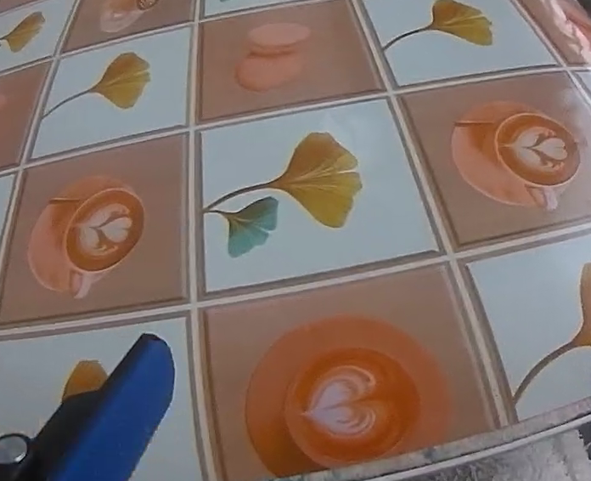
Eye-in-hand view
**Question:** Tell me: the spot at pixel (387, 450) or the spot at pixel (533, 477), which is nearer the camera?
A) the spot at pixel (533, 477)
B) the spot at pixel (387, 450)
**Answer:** B)

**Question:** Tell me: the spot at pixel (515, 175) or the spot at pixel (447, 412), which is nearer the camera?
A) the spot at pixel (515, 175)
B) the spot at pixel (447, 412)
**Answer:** B)

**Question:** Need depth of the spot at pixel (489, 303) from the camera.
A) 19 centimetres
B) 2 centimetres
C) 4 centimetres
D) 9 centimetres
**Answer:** A)

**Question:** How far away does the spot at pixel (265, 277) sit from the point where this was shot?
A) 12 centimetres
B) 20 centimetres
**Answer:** B)

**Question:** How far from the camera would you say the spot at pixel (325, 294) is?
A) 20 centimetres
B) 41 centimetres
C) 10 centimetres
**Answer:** A)

